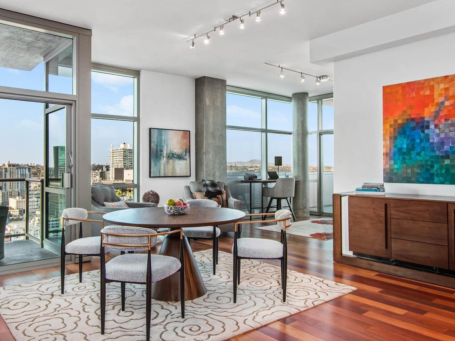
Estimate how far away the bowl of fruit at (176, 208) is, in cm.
357.8
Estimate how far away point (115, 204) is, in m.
5.480
